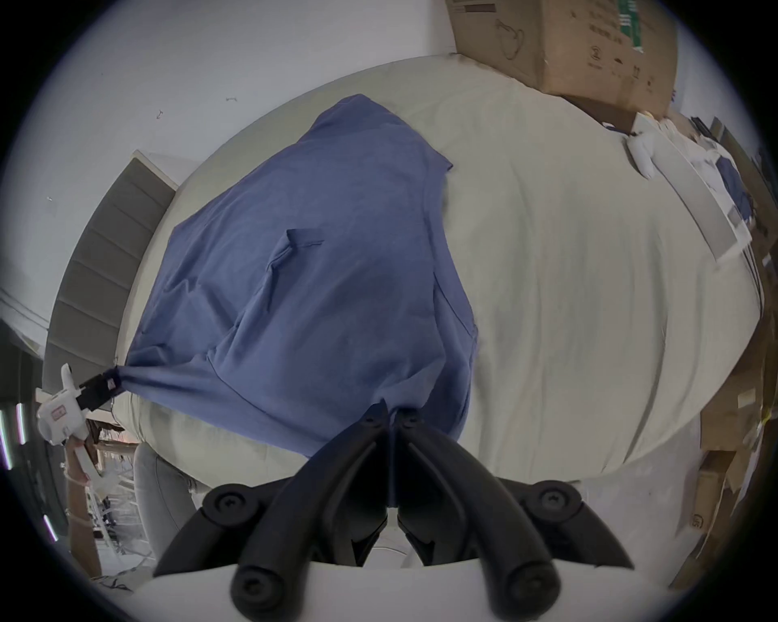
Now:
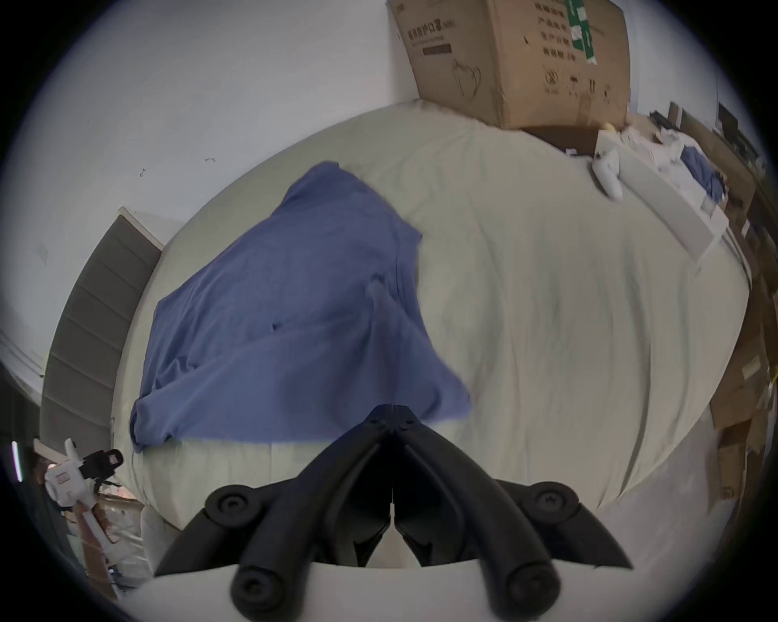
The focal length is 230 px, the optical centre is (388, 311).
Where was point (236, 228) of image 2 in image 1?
[257, 157]
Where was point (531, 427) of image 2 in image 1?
[548, 364]
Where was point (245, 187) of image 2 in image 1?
[268, 121]
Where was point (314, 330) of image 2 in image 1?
[334, 243]
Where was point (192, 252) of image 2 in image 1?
[209, 183]
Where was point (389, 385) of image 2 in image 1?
[408, 300]
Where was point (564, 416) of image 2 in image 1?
[581, 360]
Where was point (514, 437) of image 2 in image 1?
[531, 372]
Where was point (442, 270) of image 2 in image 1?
[472, 199]
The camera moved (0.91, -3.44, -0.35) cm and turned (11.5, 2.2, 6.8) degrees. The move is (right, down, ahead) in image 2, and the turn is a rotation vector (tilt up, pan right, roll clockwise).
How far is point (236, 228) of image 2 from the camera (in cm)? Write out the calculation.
Same point in image 1: (257, 157)
Lens distortion: too large to triangulate
Depth: about 43.9 cm
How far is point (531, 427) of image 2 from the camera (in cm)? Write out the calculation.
Same point in image 1: (548, 364)
Lens distortion: too large to triangulate
Depth: about 13.5 cm
